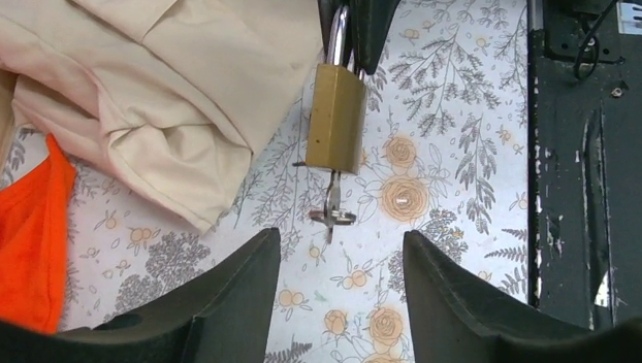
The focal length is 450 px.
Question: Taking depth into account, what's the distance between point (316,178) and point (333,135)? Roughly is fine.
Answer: 250 millimeters.

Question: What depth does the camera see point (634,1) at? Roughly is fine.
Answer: 424 millimeters.

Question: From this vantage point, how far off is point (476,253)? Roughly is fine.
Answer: 363 millimeters.

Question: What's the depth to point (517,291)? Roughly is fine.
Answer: 354 millimeters.

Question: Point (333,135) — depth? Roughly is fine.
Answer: 132 millimeters.

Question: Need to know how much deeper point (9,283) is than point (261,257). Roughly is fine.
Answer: 226 millimeters.

